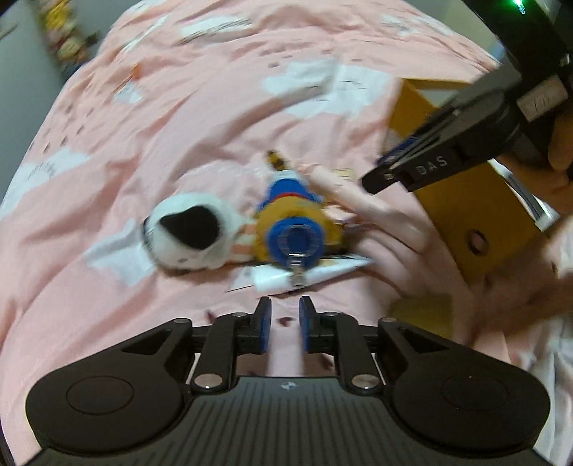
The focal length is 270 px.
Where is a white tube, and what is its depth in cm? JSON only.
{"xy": [287, 278], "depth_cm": 22.6}
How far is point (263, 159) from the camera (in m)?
0.35
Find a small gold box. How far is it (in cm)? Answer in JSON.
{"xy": [423, 308], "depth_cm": 23.6}
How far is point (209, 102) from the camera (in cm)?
34.1
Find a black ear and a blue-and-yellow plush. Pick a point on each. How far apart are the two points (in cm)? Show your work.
Black ear: at (190, 229), depth ≈ 19.9 cm
Blue-and-yellow plush: at (290, 222), depth ≈ 21.6 cm
Difference across the image ≈ 7.8 cm
Depth difference = 21.6 − 19.9 = 1.7 cm
Distance = √(difference across the image² + depth difference²) = √(7.8² + 1.7²) = 8.0 cm
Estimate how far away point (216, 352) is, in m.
0.07
